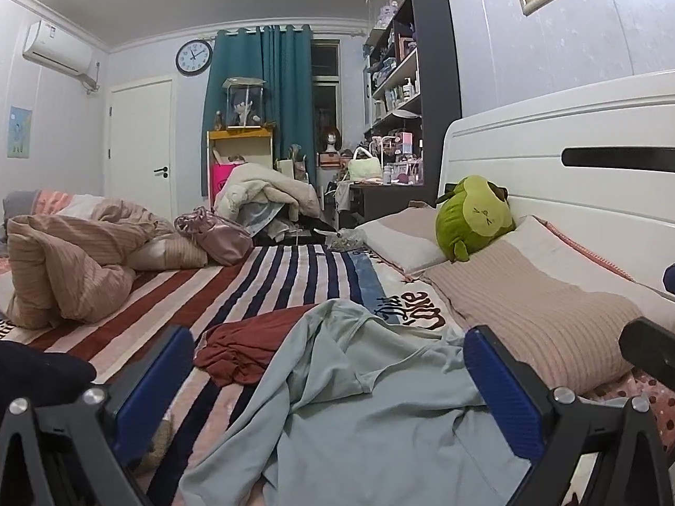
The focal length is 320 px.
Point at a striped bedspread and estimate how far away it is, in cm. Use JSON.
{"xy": [248, 279], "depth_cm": 105.6}
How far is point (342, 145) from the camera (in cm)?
322.4
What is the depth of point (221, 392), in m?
0.44
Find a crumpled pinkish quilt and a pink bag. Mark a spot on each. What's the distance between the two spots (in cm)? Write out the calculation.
Crumpled pinkish quilt: at (71, 258), depth ≈ 56.2 cm
Pink bag: at (217, 235), depth ≈ 114.3 cm
Gap across the image ≈ 18.8 cm
Depth gap = 114.3 − 56.2 = 58.1 cm
Total distance = √(gap across the image² + depth gap²) = √(18.8² + 58.1²) = 61.1 cm
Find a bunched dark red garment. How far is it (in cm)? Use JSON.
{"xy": [243, 347], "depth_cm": 51.8}
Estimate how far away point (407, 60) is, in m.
1.76
